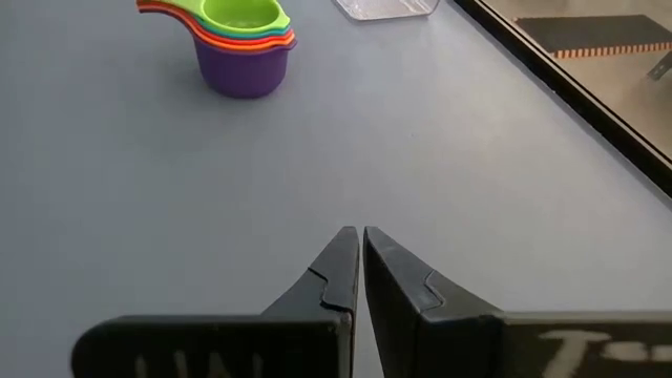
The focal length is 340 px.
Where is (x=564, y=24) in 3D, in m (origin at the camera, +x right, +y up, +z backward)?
(1.928, 1.396, -2.813)

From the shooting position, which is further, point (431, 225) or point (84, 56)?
point (84, 56)

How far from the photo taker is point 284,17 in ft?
0.948

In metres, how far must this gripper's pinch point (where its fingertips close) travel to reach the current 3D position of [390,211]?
0.167

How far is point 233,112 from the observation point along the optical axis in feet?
1.011

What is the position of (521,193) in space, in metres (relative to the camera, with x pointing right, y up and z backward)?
(0.170, -0.002, -0.307)

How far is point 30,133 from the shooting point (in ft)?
0.863

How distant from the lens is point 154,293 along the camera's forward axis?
0.211 metres

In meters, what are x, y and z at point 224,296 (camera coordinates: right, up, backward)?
(-0.070, -0.067, -0.218)

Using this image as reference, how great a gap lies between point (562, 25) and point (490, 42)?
10.221 ft

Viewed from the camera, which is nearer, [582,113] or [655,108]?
[582,113]

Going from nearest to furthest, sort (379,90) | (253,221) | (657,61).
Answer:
1. (253,221)
2. (379,90)
3. (657,61)

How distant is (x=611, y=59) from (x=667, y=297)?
122.86 inches

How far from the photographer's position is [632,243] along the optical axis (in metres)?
0.294

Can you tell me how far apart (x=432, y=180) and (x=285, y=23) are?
184mm

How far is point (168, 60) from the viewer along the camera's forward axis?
33.8cm

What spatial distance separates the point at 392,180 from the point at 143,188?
195 millimetres

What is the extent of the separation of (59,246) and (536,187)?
0.379m

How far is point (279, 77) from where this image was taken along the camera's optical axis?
0.321m

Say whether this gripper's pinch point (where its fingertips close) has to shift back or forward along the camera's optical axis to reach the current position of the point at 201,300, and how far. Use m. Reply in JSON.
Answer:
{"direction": "forward", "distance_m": 0.105}

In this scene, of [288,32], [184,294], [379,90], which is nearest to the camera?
[184,294]

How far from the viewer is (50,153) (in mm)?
255

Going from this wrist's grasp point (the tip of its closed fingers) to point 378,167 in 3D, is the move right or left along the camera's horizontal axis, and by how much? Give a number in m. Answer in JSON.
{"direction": "right", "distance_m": 0.029}

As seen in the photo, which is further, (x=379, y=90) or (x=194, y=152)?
(x=379, y=90)

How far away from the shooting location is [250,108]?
314mm

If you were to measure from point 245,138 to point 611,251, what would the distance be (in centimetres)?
32.6

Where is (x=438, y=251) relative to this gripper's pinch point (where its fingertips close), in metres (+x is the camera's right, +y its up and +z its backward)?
(0.069, -0.027, -0.150)
